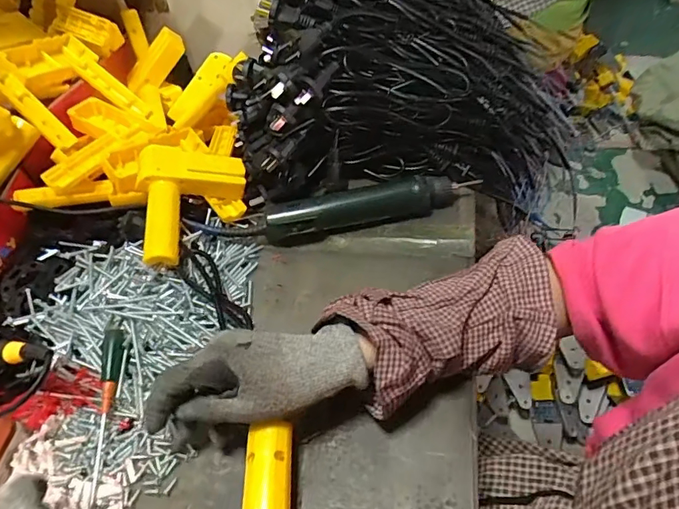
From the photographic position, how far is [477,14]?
23.14 inches

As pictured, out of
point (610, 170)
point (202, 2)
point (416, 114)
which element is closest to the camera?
point (416, 114)

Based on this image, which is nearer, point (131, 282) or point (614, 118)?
point (131, 282)

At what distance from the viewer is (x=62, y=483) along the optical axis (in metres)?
0.36

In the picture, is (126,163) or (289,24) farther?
(126,163)

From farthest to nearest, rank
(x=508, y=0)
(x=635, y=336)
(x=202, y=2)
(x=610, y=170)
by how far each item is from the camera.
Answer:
(x=610, y=170) → (x=508, y=0) → (x=202, y=2) → (x=635, y=336)

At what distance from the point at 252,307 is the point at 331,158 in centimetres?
20.0

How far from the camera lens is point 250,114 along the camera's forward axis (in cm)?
56.9

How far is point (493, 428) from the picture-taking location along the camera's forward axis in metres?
1.08

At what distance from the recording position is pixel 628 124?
1739mm

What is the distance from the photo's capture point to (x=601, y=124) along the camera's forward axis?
171.0 cm

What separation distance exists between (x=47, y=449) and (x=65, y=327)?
4.45 inches

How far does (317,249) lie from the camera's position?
51.8cm

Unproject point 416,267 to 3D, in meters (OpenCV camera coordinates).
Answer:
(0.082, 0.014, 0.496)

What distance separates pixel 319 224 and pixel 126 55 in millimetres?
417

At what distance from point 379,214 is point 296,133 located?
133 millimetres

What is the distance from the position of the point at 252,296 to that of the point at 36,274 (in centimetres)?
23.1

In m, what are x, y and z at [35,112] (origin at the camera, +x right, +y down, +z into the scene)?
(-0.346, -0.162, 0.530)

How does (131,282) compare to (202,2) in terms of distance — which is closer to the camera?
(131,282)

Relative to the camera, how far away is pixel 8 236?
20.22 inches

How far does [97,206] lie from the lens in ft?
1.70

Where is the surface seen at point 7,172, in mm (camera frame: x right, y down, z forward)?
(-363, -89, 509)

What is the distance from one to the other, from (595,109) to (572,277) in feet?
5.43
